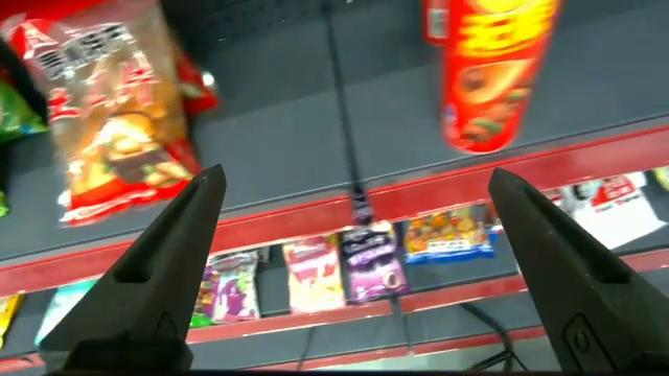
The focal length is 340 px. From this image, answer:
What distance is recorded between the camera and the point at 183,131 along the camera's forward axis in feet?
1.27

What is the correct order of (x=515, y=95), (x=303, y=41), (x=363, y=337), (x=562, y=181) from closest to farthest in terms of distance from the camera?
(x=515, y=95) < (x=562, y=181) < (x=303, y=41) < (x=363, y=337)

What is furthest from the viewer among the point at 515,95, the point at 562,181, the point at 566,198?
the point at 566,198

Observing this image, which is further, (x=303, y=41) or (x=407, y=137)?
(x=303, y=41)

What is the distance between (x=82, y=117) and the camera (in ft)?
1.17

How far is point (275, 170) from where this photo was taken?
1.157 feet

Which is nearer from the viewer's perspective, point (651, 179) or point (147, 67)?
point (147, 67)

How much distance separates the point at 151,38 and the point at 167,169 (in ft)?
0.45

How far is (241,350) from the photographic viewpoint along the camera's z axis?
1.05 m

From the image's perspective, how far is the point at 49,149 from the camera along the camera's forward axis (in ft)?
1.55

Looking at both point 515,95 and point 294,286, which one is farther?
point 294,286

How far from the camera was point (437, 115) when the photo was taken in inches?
13.26

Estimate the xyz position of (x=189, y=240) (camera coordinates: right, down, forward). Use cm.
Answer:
(-4.0, 1.2, 9.4)

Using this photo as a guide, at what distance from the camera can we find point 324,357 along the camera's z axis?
99.4cm

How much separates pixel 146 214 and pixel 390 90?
0.962 feet

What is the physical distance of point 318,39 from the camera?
450mm

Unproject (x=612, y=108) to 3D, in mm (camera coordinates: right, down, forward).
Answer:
(237, -77, 294)

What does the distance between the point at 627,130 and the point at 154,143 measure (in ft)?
1.40

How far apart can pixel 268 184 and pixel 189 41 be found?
0.29 metres

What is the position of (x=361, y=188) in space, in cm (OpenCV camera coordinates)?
(2.4, -0.7, 31.7)

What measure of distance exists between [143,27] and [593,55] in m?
0.44

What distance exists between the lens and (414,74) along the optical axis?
375 mm

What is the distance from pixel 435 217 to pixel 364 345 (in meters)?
0.50
